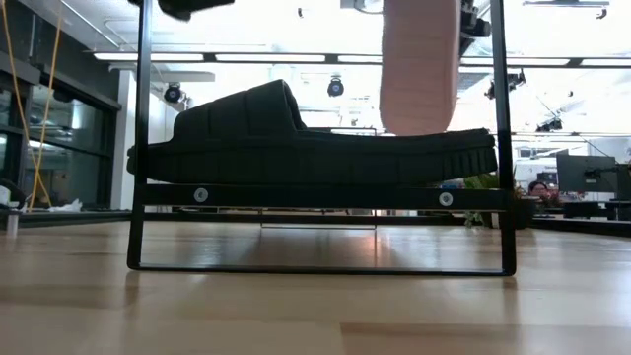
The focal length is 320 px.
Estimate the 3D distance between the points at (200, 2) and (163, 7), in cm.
6.4
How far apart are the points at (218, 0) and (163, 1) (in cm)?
6.8
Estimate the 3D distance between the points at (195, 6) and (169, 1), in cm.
3.4
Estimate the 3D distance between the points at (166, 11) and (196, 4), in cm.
5.7
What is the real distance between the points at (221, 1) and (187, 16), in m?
0.09
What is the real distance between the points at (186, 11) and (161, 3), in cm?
3.2
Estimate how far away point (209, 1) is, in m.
0.35
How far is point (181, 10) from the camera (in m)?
0.36
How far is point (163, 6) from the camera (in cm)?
38.2
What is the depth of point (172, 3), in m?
0.36
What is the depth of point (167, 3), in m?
0.37
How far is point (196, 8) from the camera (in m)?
0.35
